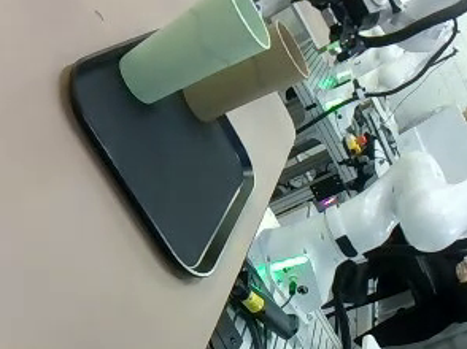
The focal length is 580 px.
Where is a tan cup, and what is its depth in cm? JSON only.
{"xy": [278, 67], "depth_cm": 70.0}
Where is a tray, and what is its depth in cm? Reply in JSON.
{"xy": [183, 173], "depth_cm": 67.7}
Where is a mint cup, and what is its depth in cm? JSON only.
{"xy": [221, 30], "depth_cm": 55.5}
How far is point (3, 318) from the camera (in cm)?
36.5
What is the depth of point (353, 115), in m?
2.70
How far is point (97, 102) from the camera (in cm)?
56.7
